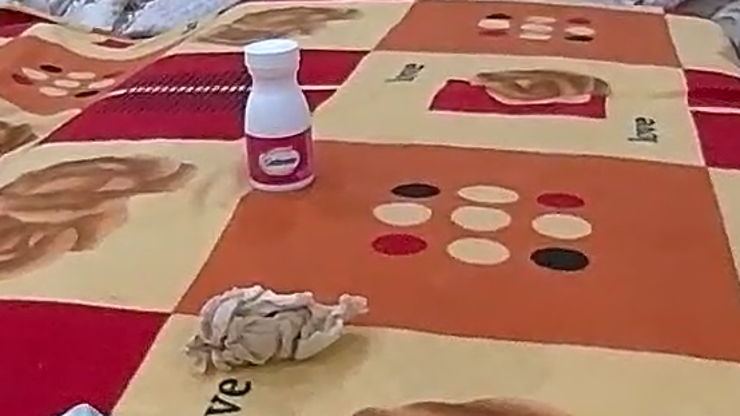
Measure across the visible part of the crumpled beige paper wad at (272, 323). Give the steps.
Physical size ≈ 9.0 cm
Opposite edges: (193, 335), (365, 310)
Size in the image = √((365 − 193)² + (335 − 310)²) = 174 px
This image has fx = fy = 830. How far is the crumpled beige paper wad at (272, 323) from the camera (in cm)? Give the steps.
Distance = focal length × physical size / size in the image = 830 × 9.0 / 174 = 42.9 cm
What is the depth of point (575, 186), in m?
0.59
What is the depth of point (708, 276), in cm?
47.7
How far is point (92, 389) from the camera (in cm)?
41.7
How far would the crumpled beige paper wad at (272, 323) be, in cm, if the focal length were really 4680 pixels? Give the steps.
Distance = focal length × physical size / size in the image = 4680 × 9.0 / 174 = 242.1 cm
